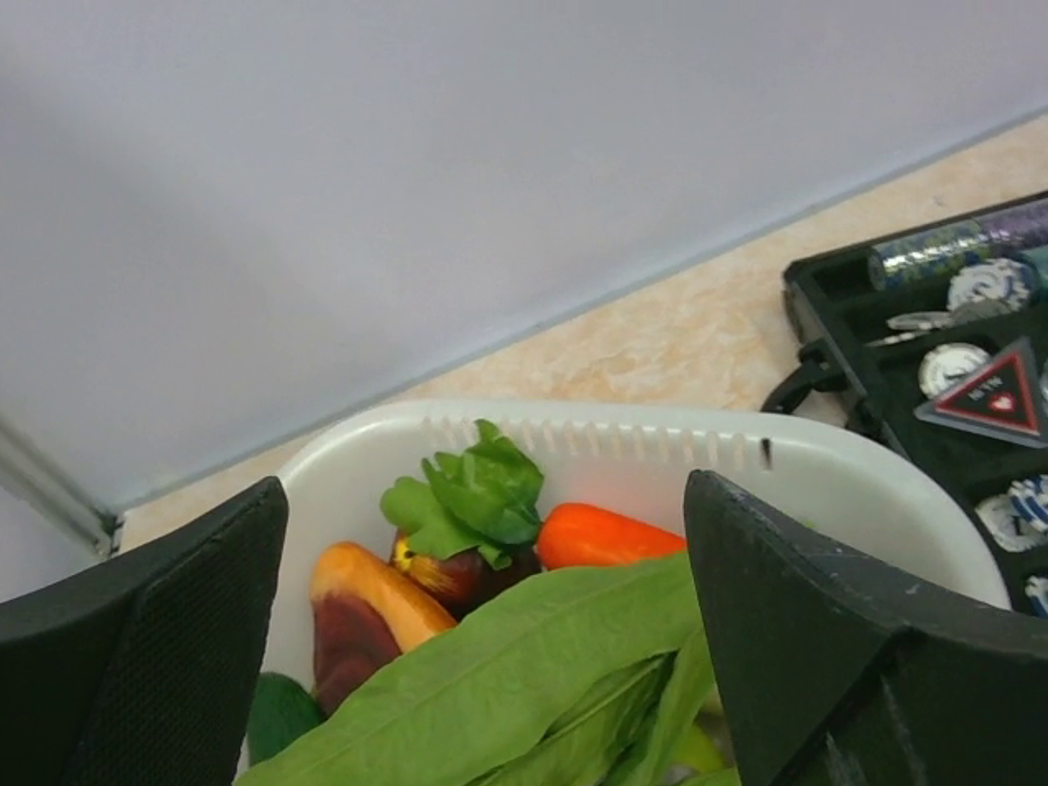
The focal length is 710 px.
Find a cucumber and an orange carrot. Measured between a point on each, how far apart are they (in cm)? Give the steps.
Cucumber: at (285, 715), depth ≈ 34.9 cm
Orange carrot: at (592, 536), depth ≈ 36.5 cm
Gap in the image plane ≈ 17.5 cm
Depth gap = 36.5 - 34.9 = 1.6 cm
Straight-line distance = √(gap in the image plane² + depth gap²) = √(17.5² + 1.6²) = 17.6 cm
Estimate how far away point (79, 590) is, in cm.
8.7
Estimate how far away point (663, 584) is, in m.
0.282
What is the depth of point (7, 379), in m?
0.579
